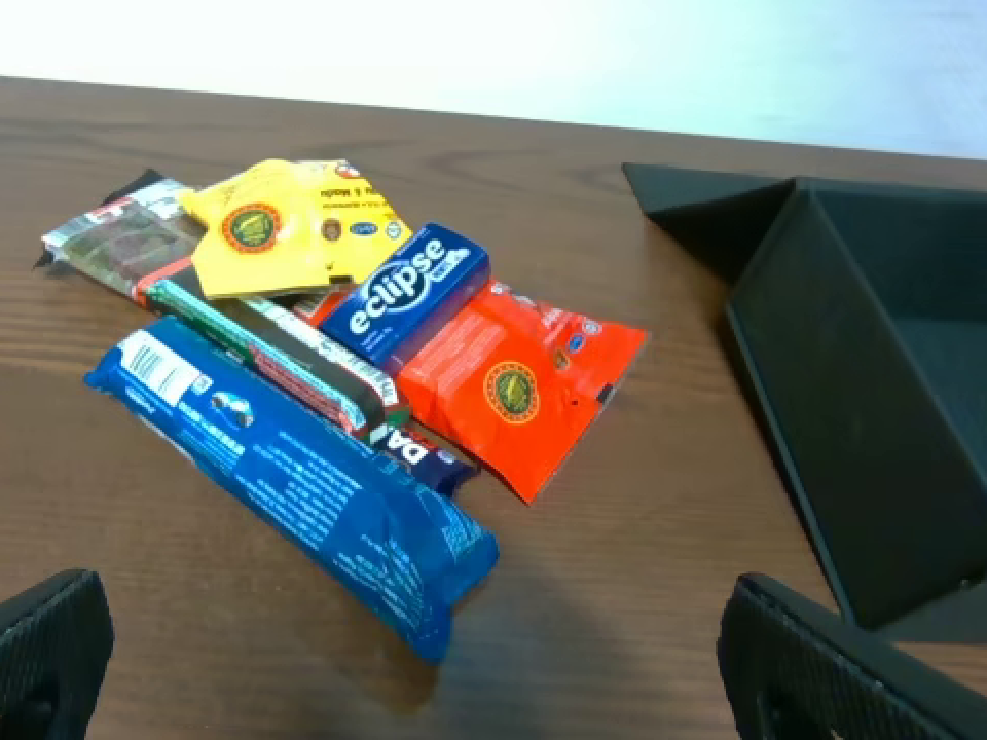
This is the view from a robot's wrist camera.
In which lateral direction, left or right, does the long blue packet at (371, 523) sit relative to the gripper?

left

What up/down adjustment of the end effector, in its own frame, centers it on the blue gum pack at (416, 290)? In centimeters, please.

down 3 cm

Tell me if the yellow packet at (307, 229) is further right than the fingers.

nope

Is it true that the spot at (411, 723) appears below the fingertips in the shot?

yep

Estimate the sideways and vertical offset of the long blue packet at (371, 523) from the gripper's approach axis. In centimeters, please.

left 1 cm, down 7 cm

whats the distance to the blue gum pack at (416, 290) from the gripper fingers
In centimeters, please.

21 cm

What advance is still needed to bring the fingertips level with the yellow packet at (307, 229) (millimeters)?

238 mm

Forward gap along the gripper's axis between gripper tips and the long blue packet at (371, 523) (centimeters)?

11 cm

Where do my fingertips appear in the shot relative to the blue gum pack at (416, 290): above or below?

below

